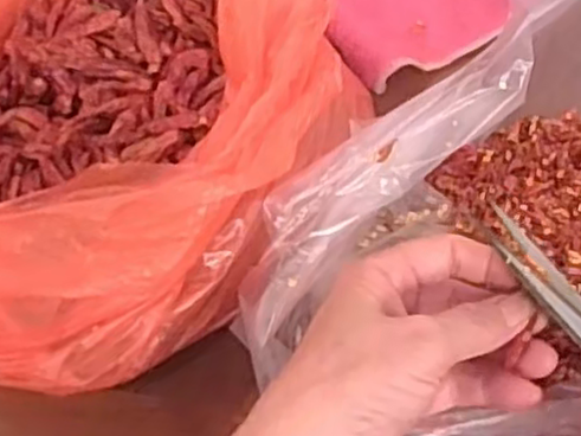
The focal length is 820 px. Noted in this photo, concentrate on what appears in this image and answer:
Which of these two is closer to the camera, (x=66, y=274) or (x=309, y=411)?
(x=309, y=411)

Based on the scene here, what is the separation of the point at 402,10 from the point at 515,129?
0.387 feet

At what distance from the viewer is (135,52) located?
1.475 feet

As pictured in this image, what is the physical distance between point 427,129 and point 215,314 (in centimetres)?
11.8

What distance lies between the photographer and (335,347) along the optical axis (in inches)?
11.24

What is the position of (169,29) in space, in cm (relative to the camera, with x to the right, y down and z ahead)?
(-6.0, -9.9, 44.2)

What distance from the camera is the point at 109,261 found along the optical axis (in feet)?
1.09

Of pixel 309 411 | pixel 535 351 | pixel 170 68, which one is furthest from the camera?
pixel 170 68

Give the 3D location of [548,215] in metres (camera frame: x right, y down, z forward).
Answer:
(0.122, 0.000, 0.376)

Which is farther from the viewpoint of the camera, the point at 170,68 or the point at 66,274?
the point at 170,68

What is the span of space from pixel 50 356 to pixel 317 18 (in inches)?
6.61

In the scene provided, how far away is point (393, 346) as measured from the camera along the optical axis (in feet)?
0.94

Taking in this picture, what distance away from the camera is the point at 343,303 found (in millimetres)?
311

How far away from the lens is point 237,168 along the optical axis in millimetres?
327

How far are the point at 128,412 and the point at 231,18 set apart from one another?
0.585ft

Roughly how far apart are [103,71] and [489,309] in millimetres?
248

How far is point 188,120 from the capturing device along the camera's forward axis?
404mm

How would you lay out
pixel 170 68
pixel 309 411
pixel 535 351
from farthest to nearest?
pixel 170 68 > pixel 535 351 > pixel 309 411

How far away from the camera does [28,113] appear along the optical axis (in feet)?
1.49

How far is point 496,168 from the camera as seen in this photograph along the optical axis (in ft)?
1.33

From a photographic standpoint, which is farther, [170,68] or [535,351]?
[170,68]

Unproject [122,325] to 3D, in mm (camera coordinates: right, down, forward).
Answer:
(-60, 39, 339)

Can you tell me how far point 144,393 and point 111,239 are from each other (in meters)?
0.10
